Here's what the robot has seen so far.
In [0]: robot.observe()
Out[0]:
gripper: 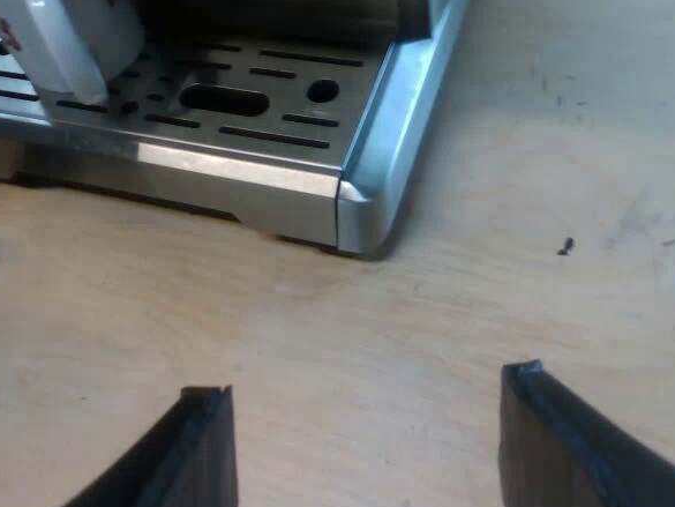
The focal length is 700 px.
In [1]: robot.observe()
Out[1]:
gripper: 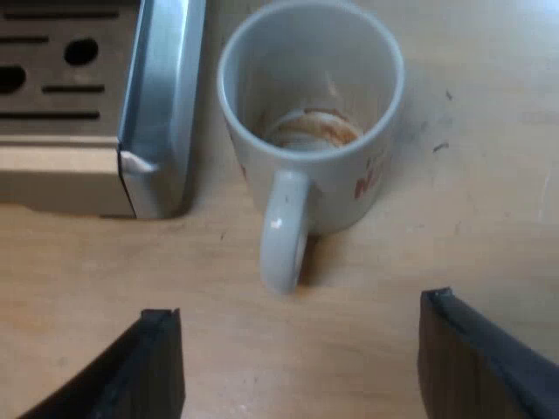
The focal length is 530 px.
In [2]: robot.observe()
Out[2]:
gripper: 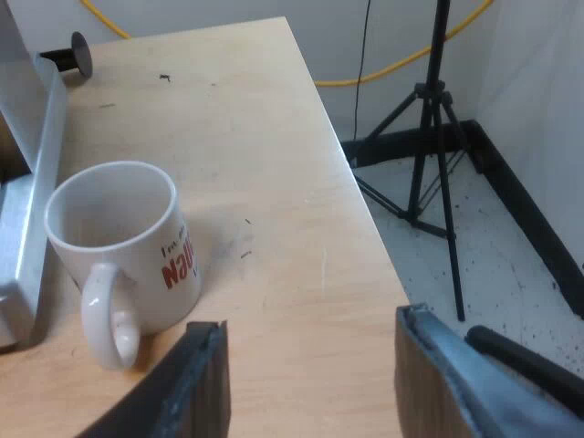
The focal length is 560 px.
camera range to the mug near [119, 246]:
12.9 inches
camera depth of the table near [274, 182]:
19.9 inches
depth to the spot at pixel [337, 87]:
55.7 inches
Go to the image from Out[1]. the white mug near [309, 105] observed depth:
12.5 inches
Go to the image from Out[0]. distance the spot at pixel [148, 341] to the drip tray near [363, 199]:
5.8 inches
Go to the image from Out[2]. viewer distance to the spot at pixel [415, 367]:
4.3 inches
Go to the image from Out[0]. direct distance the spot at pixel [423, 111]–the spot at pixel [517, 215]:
3.3 inches
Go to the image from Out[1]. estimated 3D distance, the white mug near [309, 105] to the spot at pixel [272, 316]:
4.9 inches
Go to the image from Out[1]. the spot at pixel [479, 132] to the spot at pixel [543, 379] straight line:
10.8 inches
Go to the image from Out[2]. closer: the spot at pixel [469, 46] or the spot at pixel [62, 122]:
The spot at pixel [62, 122]
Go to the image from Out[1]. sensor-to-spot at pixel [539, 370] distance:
3.3 inches
